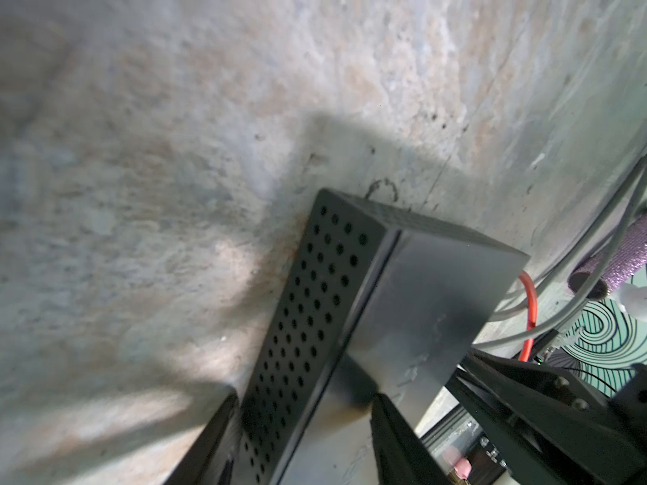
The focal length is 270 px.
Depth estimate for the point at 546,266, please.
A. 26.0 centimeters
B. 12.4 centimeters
A
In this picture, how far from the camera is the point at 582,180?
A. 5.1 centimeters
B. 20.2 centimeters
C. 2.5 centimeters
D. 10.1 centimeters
B
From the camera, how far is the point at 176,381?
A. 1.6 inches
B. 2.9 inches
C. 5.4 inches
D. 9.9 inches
B
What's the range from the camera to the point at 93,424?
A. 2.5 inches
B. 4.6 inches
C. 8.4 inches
A
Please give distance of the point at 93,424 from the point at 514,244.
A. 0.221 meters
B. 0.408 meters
A
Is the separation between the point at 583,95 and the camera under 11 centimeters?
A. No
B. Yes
A
